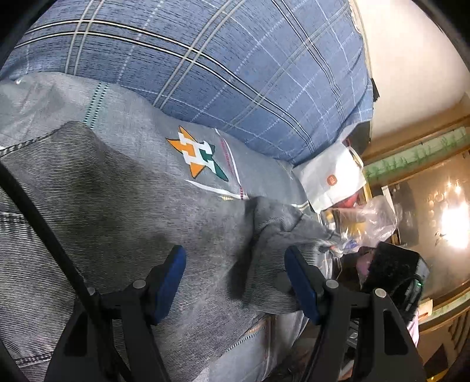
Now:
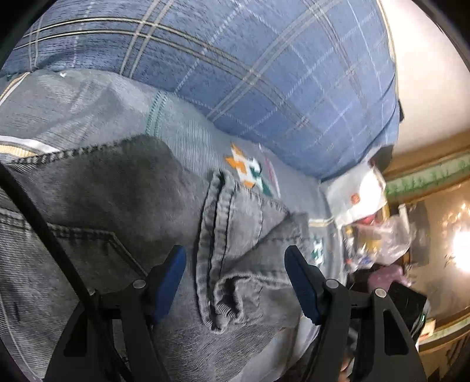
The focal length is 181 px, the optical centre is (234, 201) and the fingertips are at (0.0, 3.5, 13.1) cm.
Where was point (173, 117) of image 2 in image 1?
[112, 105]
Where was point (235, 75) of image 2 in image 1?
[174, 55]
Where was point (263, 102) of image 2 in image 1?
[210, 81]
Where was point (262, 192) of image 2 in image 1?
[216, 175]
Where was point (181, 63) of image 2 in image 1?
[118, 52]
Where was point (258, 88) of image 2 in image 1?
[201, 65]
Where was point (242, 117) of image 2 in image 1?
[190, 99]
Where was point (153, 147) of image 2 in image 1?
[78, 132]
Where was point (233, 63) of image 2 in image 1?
[169, 44]
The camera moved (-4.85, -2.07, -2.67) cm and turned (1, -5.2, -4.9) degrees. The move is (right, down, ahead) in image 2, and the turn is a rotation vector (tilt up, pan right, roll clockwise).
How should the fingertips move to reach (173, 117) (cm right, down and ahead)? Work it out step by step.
Match in image 1: (112, 105)
Lens distortion: too large to triangulate
Depth ≈ 21.3 cm
Right of the camera ≈ -8.2 cm
Down from the camera ≈ -11.2 cm
Offset = (right, down, depth) - fingertips = (-8.2, -11.2, 21.3) - (0.0, 3.5, 13.1) = (-8.2, -14.7, 8.2) cm
Between the fingers? no
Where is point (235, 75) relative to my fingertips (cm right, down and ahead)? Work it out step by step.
Match in image 1: (174, 55)
Lens distortion: too large to triangulate
Depth ≈ 20.7 cm
Right of the camera ≈ 0.1 cm
Down from the camera ≈ -17.5 cm
Offset = (right, down, depth) - fingertips = (0.1, -17.5, 20.7) - (0.0, 3.5, 13.1) = (0.1, -21.0, 7.6) cm
Between the fingers? no
